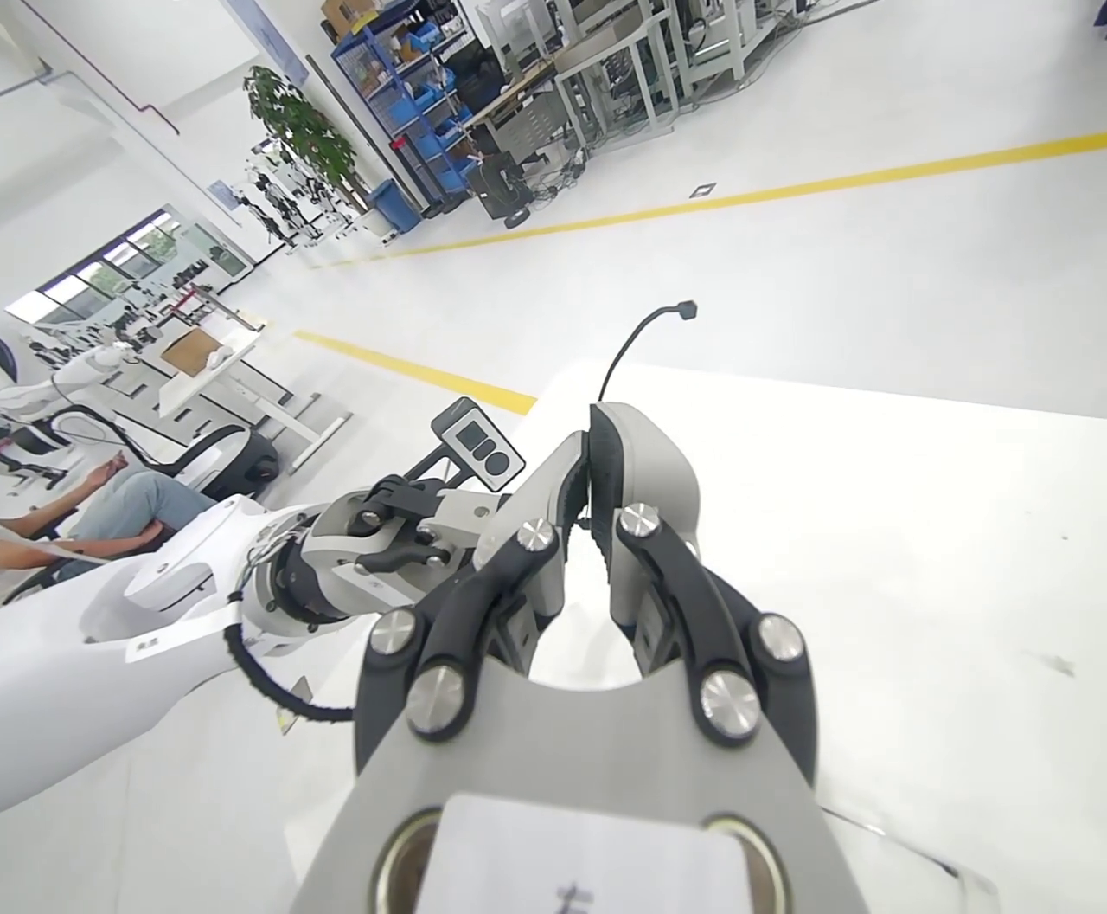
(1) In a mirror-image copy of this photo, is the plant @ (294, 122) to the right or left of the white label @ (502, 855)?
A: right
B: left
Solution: A
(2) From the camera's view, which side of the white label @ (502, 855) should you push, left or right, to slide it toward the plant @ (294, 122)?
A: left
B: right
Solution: B
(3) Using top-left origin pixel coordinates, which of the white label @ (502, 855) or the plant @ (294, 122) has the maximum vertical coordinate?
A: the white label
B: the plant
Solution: A
